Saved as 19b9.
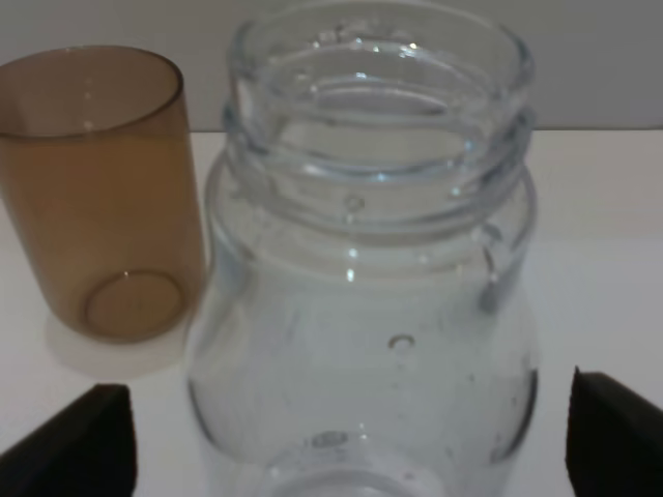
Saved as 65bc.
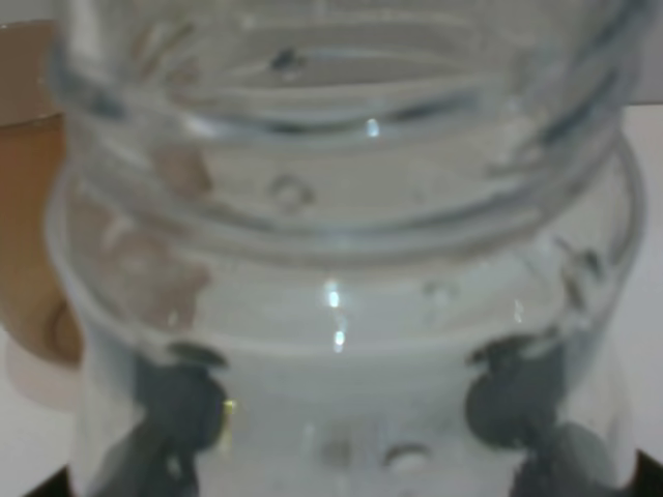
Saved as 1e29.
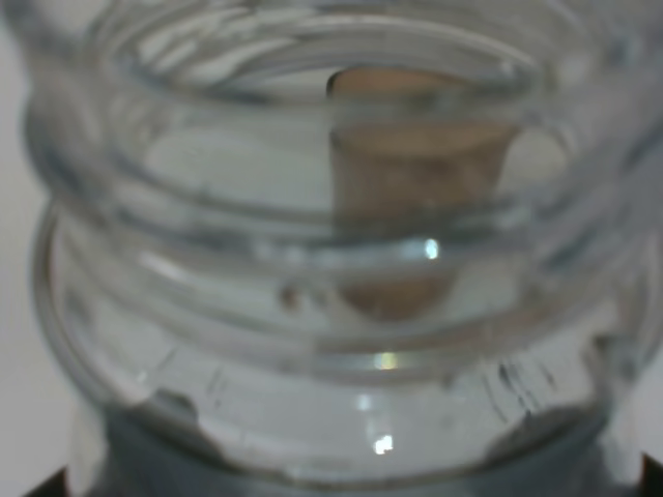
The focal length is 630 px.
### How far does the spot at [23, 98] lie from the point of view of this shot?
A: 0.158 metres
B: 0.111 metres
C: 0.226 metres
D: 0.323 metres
D

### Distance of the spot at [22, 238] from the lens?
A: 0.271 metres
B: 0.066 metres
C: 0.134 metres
A

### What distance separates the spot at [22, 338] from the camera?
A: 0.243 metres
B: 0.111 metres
A

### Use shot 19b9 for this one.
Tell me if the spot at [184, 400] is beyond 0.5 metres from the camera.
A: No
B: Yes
A

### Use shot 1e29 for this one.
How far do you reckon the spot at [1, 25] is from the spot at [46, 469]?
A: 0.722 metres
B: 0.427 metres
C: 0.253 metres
C

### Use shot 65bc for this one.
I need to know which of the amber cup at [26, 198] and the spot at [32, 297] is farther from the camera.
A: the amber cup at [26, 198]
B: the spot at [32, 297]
B

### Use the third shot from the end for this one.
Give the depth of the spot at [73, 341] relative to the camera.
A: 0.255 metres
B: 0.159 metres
A

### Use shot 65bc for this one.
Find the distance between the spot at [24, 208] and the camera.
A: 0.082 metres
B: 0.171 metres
B

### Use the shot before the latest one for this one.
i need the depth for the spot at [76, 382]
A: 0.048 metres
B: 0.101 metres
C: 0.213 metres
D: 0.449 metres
C

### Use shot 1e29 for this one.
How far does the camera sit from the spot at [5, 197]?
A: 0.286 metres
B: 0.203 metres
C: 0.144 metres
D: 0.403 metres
A

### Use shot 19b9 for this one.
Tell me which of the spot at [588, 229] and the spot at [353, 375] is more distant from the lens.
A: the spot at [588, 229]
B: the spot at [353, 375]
A

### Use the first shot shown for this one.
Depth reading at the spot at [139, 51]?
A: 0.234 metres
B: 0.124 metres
A

